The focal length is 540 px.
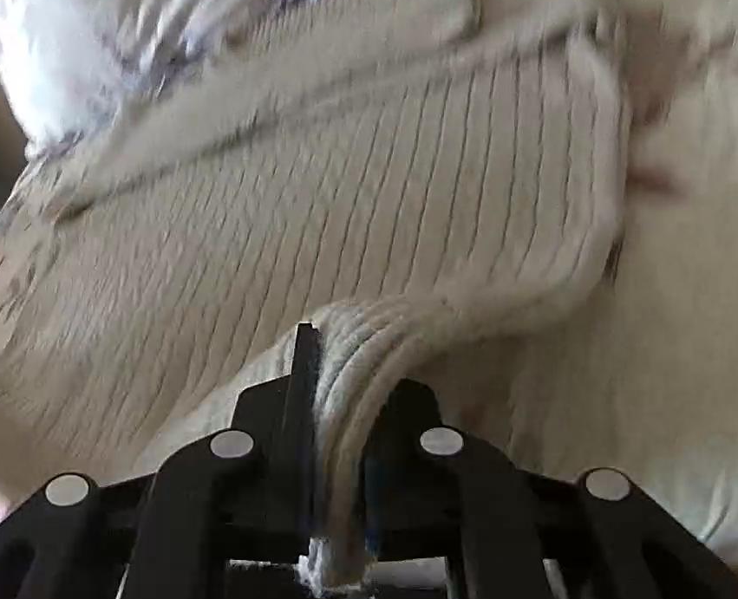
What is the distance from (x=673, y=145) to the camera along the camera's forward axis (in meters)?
0.20

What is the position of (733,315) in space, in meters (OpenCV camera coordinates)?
(0.123, 0.011, 0.151)

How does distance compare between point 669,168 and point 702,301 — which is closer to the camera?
point 702,301

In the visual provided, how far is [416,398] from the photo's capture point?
10.5cm

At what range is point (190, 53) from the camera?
20.05 inches

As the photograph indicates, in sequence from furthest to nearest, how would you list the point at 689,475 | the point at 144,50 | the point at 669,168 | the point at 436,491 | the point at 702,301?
the point at 144,50
the point at 669,168
the point at 702,301
the point at 689,475
the point at 436,491

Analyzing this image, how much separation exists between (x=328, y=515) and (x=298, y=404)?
2.2cm

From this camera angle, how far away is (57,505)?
6.8 cm

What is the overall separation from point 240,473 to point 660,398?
131 millimetres

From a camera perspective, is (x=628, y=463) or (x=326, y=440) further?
(x=628, y=463)

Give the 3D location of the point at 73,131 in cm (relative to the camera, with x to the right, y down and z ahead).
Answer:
(-39.6, -21.3, 60.9)

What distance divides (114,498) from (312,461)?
34 mm

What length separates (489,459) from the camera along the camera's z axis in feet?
0.28

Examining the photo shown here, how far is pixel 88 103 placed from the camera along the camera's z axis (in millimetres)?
564

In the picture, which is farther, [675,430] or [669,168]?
[669,168]

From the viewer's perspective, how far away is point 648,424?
0.15 m

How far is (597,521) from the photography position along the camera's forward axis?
0.07m

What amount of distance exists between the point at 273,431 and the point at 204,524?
2.7 cm

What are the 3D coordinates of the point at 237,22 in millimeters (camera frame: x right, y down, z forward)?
(-132, -274, 472)

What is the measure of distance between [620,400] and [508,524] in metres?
0.10

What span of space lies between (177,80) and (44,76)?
19.4 cm

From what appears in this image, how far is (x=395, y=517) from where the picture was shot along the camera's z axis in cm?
7.8

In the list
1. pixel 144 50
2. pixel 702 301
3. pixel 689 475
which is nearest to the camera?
pixel 689 475
